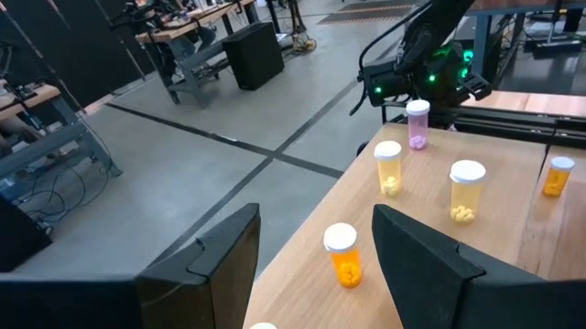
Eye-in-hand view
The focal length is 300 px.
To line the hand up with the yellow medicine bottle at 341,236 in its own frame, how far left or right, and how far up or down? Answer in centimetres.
right by 2.7; down by 7.8
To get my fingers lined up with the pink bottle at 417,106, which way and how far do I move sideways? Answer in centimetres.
right by 13.8
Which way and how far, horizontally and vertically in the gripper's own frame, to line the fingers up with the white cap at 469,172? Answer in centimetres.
right by 13.9; down by 3.5
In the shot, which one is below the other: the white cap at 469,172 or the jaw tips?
the jaw tips
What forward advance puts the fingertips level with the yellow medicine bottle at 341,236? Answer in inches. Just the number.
4.3
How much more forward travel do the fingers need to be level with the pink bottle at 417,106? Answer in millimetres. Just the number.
265
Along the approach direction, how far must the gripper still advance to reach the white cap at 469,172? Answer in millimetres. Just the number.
140
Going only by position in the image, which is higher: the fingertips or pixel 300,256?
the fingertips
